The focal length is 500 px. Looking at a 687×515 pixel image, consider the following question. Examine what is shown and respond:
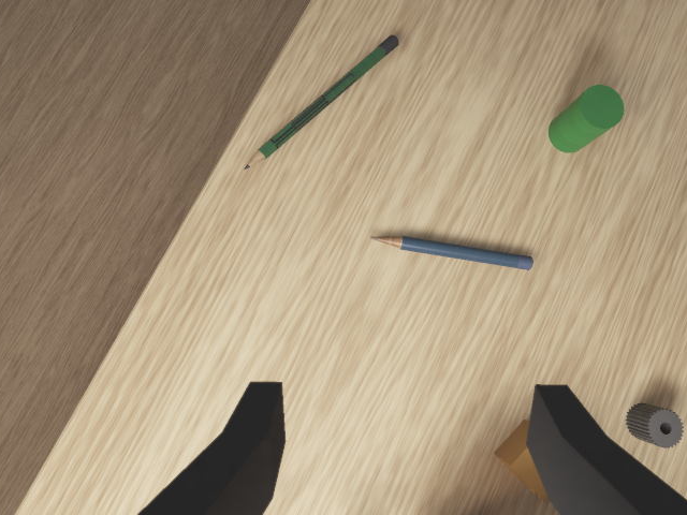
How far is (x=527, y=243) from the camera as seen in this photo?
1.099 feet

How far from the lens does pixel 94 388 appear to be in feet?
1.027

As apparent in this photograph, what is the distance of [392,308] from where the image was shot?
12.82 inches

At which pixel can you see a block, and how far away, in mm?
[521,460], 287 mm

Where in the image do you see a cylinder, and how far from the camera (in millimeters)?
[586,118], 301 millimeters

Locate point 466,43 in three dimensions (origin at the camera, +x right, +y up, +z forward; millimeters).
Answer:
(89, 153, 353)

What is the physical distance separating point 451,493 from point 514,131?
24.5 cm

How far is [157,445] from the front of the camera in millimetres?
310

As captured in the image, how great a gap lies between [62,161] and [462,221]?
3.477 feet

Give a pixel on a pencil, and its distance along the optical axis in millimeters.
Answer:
(324,100), 335 millimeters

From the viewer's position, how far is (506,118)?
34.6cm

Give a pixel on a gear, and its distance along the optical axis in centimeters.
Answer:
[655, 425], 29.8 centimeters

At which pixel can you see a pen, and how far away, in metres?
[458, 251], 0.323 metres

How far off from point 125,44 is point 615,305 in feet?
3.904

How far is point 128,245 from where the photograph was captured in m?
1.101

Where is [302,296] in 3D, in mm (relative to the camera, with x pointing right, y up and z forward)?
(-26, -25, 325)

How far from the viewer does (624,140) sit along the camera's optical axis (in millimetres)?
348

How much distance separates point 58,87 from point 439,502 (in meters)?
1.203

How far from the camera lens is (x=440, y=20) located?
1.163 feet
